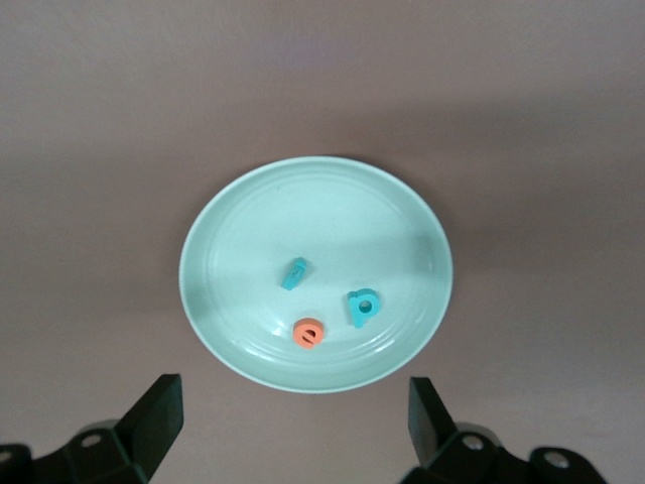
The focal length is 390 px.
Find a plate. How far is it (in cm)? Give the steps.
Pixel: (335, 214)
Endpoints: (179, 274), (452, 274)
Apparent size = 452 − 179 = 273 px
Actual size ≈ 19.6 cm
Distance = focal length × actual size ÷ apparent size = 390 × 19.6 ÷ 273 = 28.0 cm
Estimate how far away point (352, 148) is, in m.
0.270
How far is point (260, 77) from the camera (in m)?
0.251
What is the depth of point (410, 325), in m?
0.314
